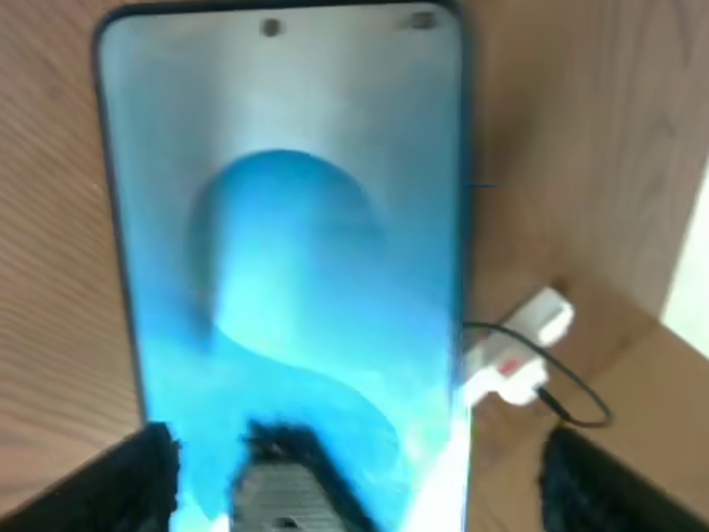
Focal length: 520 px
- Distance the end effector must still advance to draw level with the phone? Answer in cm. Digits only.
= 3.2
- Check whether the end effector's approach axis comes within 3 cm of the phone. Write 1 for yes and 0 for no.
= 0
